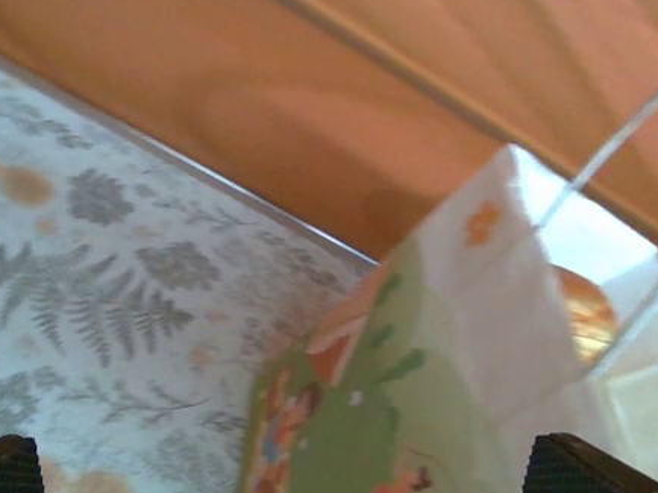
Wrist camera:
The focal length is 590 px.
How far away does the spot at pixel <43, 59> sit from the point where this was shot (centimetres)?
Roughly 54.7 cm from the viewpoint.
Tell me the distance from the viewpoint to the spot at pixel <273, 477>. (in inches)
Around 13.9 in.
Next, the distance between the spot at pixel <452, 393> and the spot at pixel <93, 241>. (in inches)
12.5 in or so.
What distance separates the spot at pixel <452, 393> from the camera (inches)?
It's about 10.1 in away.
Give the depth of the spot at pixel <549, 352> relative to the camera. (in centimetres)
It's about 22.3 cm away.
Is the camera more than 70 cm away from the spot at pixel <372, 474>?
no
